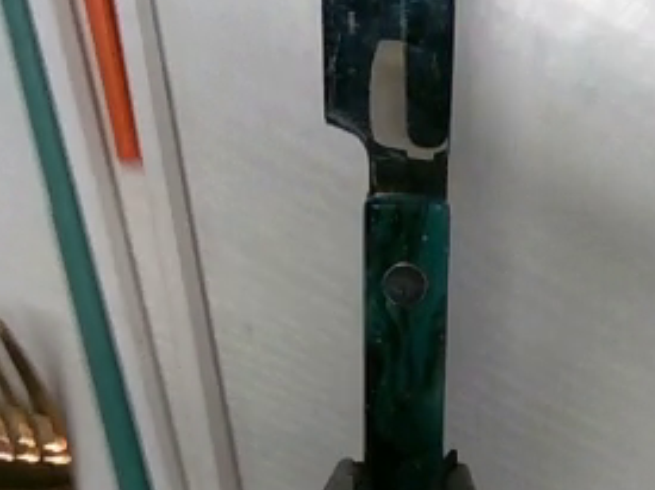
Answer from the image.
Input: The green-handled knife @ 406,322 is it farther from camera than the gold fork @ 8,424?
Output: No.
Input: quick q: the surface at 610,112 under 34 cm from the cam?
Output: Yes.
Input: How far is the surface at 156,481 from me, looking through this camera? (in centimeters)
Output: Around 19.5 cm.
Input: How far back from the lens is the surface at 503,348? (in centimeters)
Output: Around 17.7 cm.
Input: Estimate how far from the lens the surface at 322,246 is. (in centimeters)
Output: Around 18.0 cm.
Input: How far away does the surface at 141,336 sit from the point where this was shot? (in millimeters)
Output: Around 190 mm.
